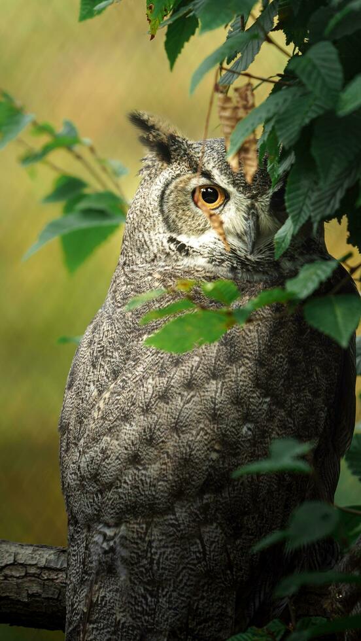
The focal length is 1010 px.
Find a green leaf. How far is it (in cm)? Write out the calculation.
Pixel: (72, 225)
Edge pixels: (23, 258), (117, 215)
Apparent size = √((117 - 23)² + (258 - 215)²) = 103 px
True size ≈ 7.5 cm
Distance from the camera = focal length × true size / apparent size = 1010 × 7.5 / 103 = 73.5 cm
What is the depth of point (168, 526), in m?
0.668
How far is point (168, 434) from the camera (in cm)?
67.7
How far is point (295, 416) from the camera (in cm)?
69.6
